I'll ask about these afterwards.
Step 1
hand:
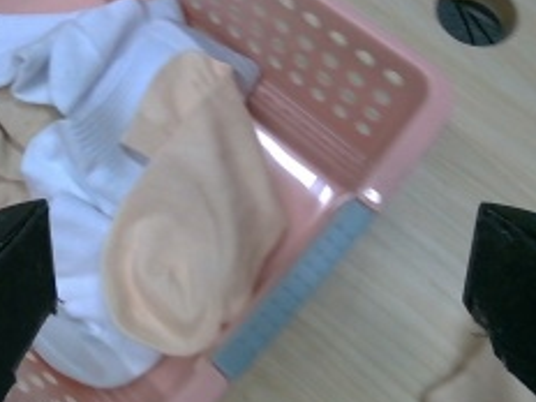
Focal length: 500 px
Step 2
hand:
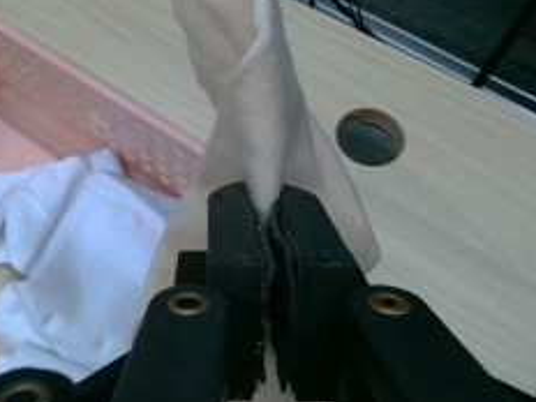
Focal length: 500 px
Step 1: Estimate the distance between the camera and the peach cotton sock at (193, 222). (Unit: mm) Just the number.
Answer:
236
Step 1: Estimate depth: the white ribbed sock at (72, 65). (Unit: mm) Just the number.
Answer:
246
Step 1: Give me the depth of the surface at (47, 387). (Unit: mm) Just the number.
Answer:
209
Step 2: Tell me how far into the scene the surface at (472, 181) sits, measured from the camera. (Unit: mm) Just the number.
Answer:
365
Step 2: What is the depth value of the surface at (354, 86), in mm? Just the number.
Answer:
393
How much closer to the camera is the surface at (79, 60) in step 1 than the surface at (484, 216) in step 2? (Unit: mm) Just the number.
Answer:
107
